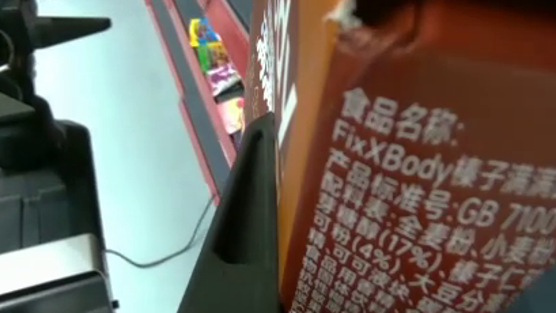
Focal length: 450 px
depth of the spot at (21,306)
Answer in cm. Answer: 42.2 cm.
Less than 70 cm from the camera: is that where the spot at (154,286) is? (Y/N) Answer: N.
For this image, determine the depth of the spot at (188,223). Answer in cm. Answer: 143.1 cm.
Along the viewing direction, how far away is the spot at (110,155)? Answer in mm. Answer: 1680 mm.
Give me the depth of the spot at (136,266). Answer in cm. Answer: 135.4 cm.
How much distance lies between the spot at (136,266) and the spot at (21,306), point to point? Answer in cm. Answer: 96.8 cm.
